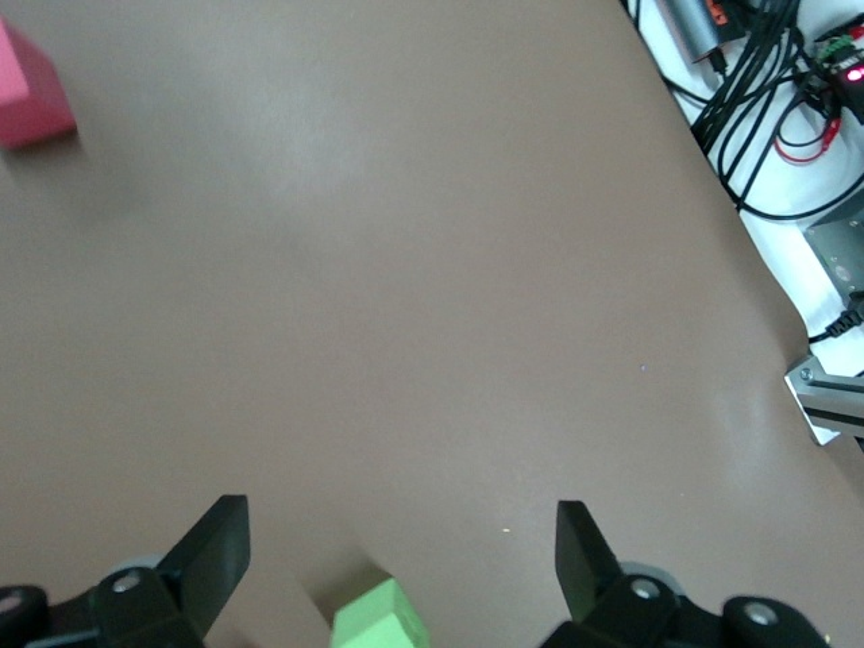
Depth aside, aligning with the pink block @ (34,107) needs a move of 296mm left and 210mm up.
Depth-wise, along the approach, the green block @ (380,620) lies in front of the fingers by 226mm.
Centering the claw on the green block @ (380,620) means moving it 34mm left and 185mm down.
The gripper's remaining advance to be level with the pink block @ (34,107) is 250mm.
